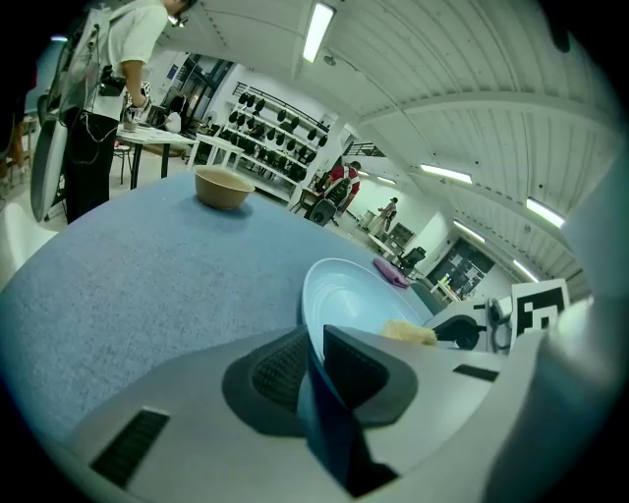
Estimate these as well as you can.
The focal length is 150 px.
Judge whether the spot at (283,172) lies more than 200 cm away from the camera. Yes
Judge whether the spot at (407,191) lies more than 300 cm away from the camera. Yes
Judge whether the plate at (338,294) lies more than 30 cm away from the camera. No
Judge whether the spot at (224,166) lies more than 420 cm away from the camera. No
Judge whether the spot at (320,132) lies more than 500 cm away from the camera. No
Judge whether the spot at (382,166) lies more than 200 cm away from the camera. Yes
